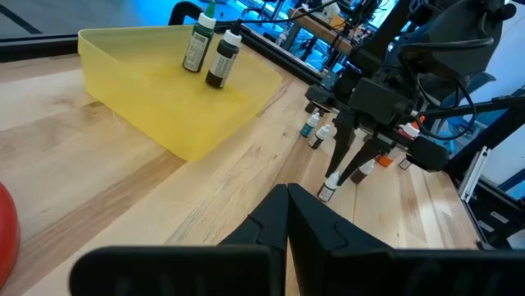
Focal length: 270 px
Prompt: Sideways, where's the green bottle located at [203, 29] compared to the fingertips?
Response: left: 11.2 centimetres

Prompt: The white cap located at [232, 38] is the target. How far do I shift sideways and vertically to align?
Response: left: 6.2 centimetres / up: 7.9 centimetres

Prompt: How far ahead of the fingertips is the green bottle located at [203, 29], measured along the gripper's pointing direction?
Response: approx. 37.7 centimetres

Prompt: how far up or down should you move the gripper, in its own frame, to line up on the green bottle located at [203, 29]?
Response: up: 9.4 centimetres

